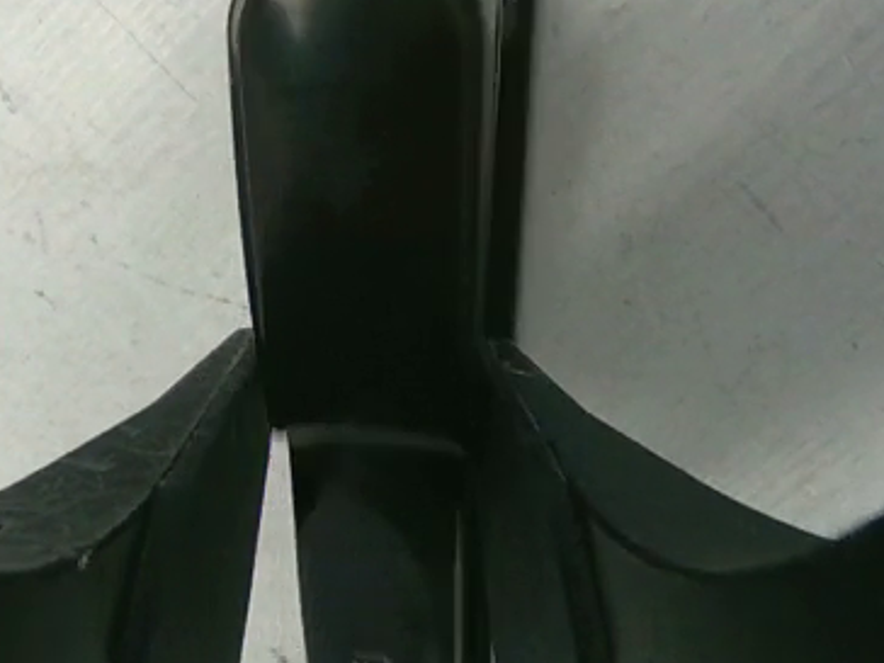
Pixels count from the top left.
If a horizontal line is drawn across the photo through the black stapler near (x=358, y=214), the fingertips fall below it.
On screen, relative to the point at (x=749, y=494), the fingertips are higher.
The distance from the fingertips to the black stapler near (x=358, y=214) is 0.04 m.
